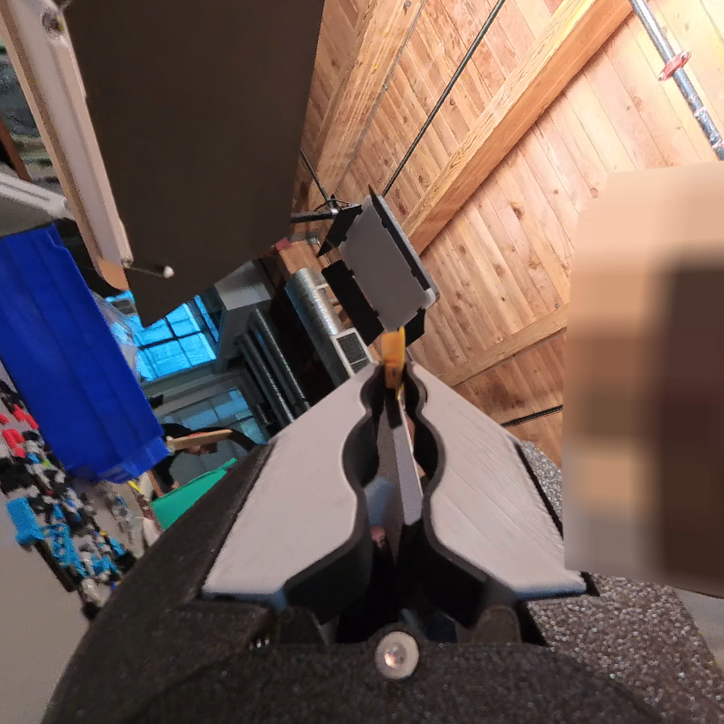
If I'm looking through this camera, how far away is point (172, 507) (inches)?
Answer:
52.3 in
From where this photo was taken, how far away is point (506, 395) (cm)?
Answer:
351.1 cm
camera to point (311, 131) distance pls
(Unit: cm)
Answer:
457.5 cm
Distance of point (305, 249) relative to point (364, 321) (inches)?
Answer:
170.2 in
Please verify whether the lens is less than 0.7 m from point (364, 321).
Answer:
no
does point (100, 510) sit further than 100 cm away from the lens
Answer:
no
